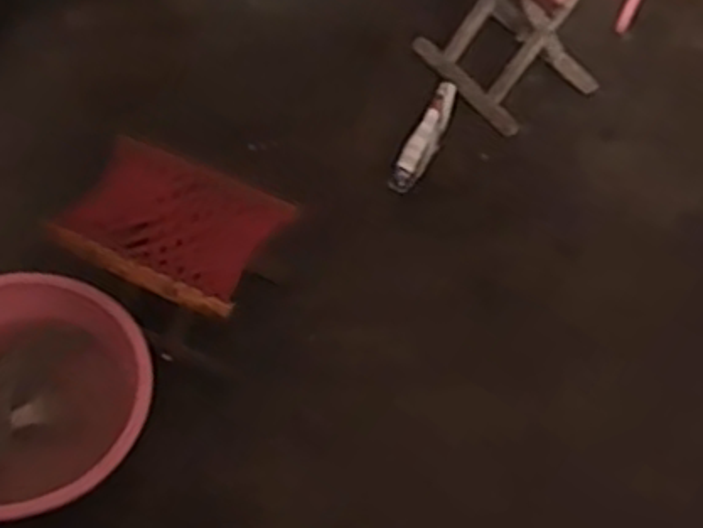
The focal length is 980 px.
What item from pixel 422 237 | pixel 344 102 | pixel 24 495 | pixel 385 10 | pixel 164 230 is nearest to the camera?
pixel 24 495

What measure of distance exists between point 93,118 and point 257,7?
454mm

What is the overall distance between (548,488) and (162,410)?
587 millimetres

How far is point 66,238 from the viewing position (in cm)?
136.7

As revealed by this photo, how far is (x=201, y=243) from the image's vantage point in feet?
4.59

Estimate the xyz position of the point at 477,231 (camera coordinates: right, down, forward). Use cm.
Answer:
(21.5, -5.5, 167.7)

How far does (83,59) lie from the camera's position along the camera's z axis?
172.0 cm

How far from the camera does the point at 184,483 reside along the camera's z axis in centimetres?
149.5

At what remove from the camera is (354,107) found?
5.985ft

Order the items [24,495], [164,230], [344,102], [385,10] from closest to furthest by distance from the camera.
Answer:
[24,495]
[164,230]
[344,102]
[385,10]

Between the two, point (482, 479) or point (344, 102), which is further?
point (344, 102)

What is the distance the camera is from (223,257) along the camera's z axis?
1381 mm

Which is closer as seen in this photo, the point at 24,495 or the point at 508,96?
the point at 24,495

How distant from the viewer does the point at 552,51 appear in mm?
1888

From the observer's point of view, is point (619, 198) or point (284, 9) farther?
point (284, 9)

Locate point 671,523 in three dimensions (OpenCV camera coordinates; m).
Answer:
(0.426, 0.346, 1.318)

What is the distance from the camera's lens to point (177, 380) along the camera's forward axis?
150.2 centimetres

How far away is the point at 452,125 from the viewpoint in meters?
1.82

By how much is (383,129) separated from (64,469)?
33.63 inches

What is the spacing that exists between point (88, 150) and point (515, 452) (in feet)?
2.95

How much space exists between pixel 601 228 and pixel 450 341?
381 mm

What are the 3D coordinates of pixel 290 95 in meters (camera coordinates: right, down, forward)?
(-0.113, -0.312, 1.814)

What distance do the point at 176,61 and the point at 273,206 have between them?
51.5cm
